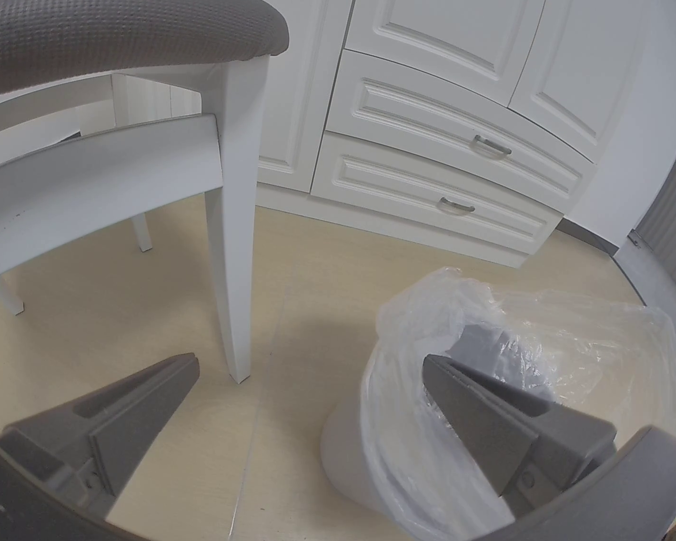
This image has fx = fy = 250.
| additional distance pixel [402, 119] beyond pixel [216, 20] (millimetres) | 428 |
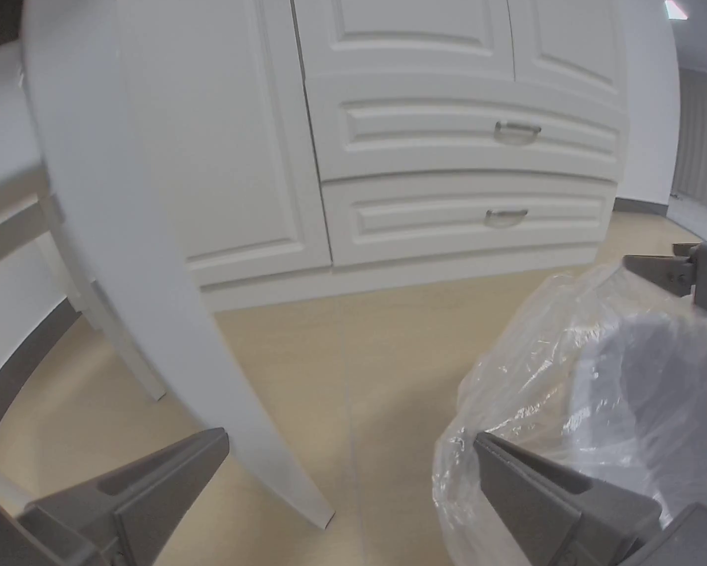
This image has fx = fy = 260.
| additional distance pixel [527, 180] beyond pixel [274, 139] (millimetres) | 74 |
